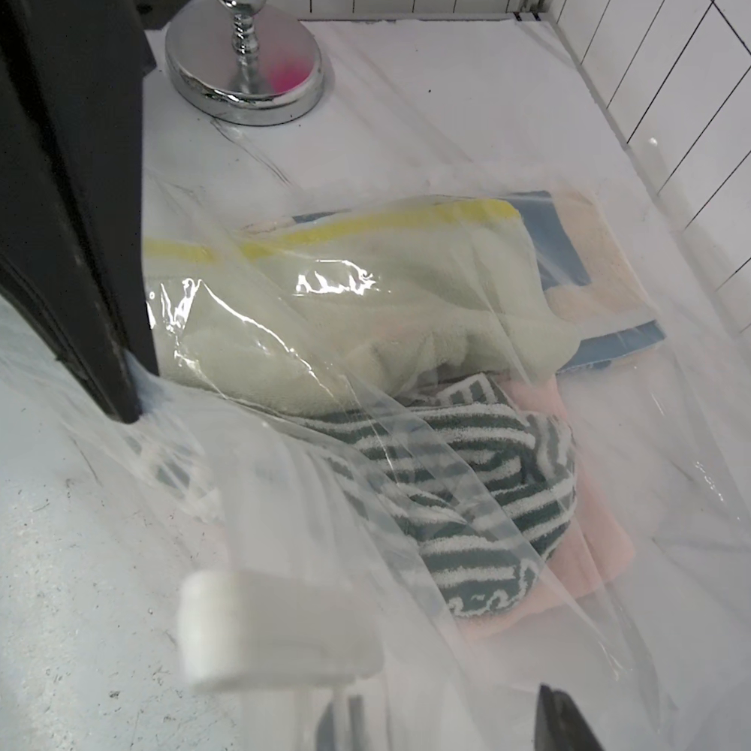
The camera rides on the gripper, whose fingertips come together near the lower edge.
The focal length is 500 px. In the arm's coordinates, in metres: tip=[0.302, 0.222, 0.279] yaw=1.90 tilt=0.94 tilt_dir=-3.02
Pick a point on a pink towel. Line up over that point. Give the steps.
Pink towel: pixel (592, 556)
Spot straight below the gripper: (337, 704)
Error right in the picture ≈ 0.190 m
Error up in the picture ≈ 0.101 m
Picture right, in the arm's axes = (cos(yaw), sin(yaw)) = (cos(1.90), sin(1.90)) = (-0.323, 0.946)
Picture up, in the arm's axes = (-sin(yaw), cos(yaw)) = (-0.946, -0.323)
Move = error right × picture right + error up × picture up = 0.190 × (-0.323, 0.946) + 0.101 × (-0.946, -0.323) = (-0.157, 0.147) m
New position = tip + move = (0.302, 0.222) + (-0.157, 0.147) = (0.145, 0.369) m
Length of the move = √((-0.157)² + 0.147²) = 0.215 m
Lined up already (within 0.02 m)? 0.215 ≥ 0.02, so no
